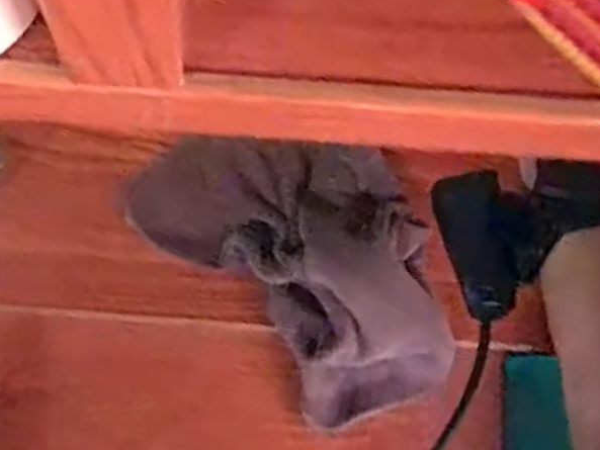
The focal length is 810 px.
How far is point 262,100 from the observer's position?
14.3 centimetres

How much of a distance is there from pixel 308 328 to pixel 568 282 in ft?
0.519

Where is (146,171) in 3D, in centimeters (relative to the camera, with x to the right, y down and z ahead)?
(-9.8, -3.4, 50.5)

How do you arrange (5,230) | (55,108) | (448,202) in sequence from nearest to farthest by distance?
(55,108) → (448,202) → (5,230)

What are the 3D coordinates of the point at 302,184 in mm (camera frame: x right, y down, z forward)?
(1, -25, 505)

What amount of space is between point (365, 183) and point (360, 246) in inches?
1.64

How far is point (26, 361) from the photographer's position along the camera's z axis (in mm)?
503

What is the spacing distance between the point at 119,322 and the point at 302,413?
126 millimetres

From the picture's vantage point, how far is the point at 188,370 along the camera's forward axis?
0.506 meters

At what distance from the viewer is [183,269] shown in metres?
0.507

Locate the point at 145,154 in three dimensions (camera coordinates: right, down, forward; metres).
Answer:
(-0.098, -0.045, 0.504)

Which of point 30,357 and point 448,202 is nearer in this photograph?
point 448,202

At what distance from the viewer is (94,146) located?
1.639 ft

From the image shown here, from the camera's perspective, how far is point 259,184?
499mm

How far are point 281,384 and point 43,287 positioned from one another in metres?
0.163

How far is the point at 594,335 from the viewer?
36.6 centimetres

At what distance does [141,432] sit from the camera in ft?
1.652

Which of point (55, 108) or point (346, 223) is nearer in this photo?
point (55, 108)

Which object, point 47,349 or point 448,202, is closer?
point 448,202

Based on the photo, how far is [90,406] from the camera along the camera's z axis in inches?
19.87

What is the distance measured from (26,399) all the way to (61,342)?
0.136 ft

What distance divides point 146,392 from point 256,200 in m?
0.140

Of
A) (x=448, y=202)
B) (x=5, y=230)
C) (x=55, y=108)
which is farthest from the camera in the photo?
(x=5, y=230)
